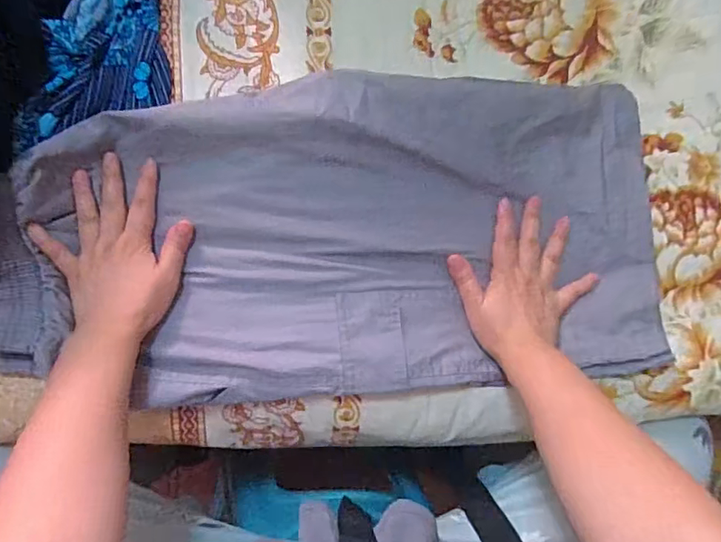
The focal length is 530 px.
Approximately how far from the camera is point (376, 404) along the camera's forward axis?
48.5 cm

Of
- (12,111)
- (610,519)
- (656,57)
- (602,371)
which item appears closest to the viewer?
(610,519)

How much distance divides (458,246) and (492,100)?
0.452 feet

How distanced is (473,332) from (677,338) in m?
0.198

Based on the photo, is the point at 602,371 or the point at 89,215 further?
the point at 602,371

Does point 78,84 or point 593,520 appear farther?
point 78,84

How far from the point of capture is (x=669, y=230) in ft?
1.769

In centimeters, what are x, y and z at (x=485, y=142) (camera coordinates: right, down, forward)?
(11.5, -11.9, 50.7)

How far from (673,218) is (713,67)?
0.170 m

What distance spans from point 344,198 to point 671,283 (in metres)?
0.329

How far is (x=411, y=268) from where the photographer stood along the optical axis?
495 mm

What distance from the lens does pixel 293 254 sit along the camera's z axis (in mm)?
478

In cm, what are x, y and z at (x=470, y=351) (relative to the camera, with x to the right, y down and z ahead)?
(9.9, 7.4, 49.6)

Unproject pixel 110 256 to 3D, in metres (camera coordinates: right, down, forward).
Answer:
(-0.212, -0.013, 0.439)

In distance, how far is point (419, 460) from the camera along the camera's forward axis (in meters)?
0.802

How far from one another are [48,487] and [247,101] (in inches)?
12.40

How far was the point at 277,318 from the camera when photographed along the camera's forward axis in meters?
0.461

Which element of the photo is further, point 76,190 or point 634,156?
point 634,156

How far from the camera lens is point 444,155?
0.493 metres

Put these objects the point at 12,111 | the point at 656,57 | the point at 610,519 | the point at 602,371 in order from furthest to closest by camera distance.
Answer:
the point at 656,57 → the point at 602,371 → the point at 12,111 → the point at 610,519

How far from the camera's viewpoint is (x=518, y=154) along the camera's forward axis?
51.9 cm

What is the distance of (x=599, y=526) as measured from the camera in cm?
33.6

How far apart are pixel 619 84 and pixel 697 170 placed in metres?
0.116
